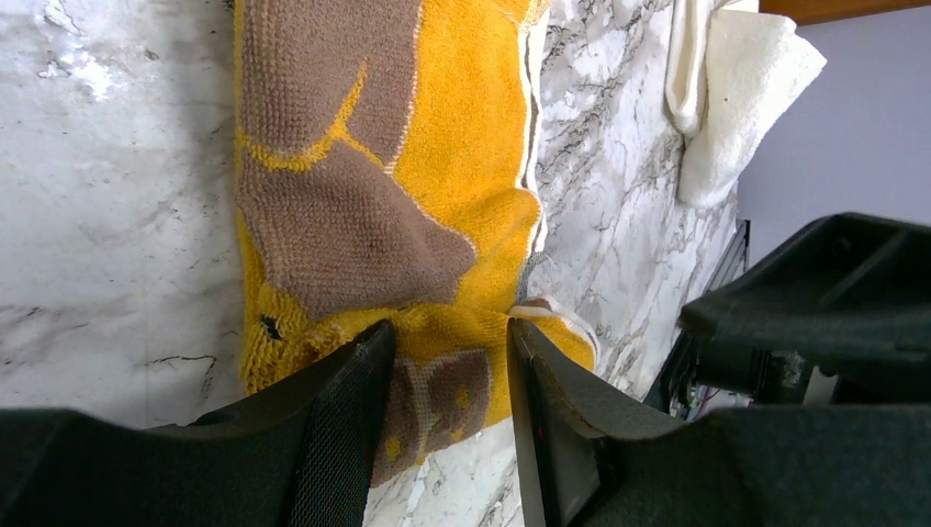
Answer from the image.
the yellow towel at (460, 142) depth along approach from the gripper tips = 5.4 cm.
the yellow towel at (460, 142) lateral displacement from the fingertips = Right: 0.5 cm.
